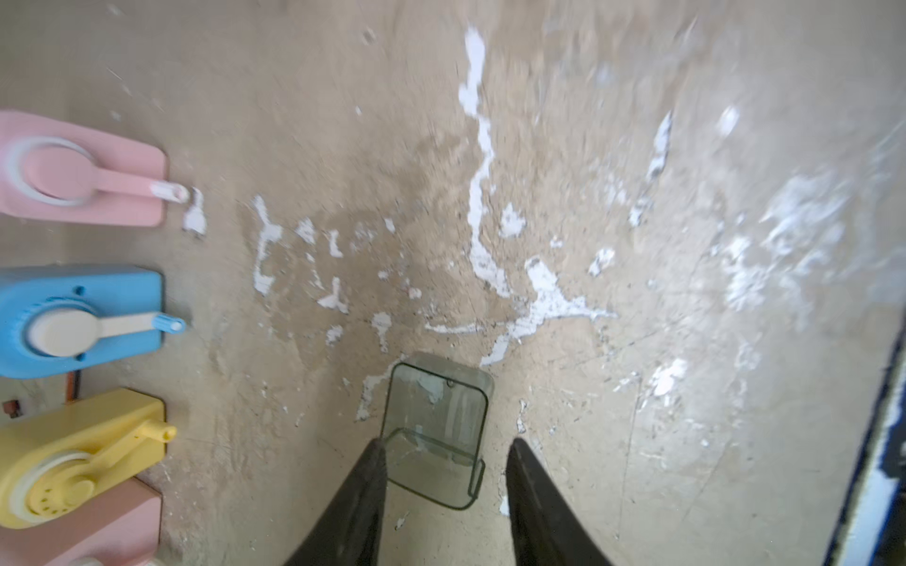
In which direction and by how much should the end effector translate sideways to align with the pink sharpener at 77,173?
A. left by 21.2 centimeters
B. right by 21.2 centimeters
A
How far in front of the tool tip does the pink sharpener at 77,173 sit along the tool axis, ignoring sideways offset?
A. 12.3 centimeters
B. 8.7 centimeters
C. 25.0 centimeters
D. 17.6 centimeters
A
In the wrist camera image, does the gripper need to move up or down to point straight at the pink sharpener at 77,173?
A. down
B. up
B
